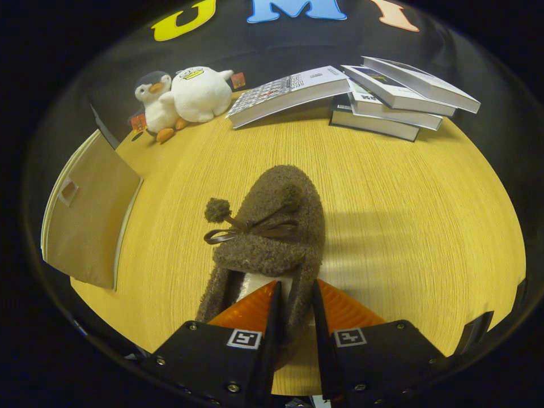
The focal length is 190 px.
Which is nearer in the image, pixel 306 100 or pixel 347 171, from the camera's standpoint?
pixel 347 171

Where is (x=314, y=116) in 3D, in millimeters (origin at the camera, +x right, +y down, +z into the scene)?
(78, -203, 329)

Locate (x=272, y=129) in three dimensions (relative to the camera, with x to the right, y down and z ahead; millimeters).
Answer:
(-2, -163, 330)

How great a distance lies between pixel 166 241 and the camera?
0.811ft

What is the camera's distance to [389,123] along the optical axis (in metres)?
0.244

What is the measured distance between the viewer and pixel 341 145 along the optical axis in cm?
27.2

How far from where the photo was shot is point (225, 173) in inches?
11.64

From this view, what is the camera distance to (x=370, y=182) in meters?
0.227

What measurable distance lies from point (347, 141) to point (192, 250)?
0.986 feet

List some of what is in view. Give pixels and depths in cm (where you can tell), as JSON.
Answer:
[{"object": "shoe", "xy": [269, 238]}, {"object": "table", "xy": [411, 227], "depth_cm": 17.9}, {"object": "storage box", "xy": [90, 219]}]

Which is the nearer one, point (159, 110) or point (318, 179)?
point (318, 179)

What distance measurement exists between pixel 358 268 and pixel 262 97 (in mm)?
375

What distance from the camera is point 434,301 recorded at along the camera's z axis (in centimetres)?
11.9

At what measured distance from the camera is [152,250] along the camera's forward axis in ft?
0.800

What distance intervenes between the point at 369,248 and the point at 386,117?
0.818 feet

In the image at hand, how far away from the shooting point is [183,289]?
0.200 meters

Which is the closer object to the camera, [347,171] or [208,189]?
[347,171]

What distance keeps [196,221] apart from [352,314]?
0.236 m
